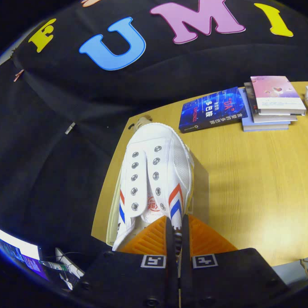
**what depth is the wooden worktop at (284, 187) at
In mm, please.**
261 mm

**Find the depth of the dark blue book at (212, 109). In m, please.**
0.494 m

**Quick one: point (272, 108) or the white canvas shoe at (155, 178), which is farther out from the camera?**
Point (272, 108)

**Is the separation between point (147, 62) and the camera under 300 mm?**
No

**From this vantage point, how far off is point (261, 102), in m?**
0.346 m

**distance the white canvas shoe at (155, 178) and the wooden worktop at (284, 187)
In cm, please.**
35.4 cm

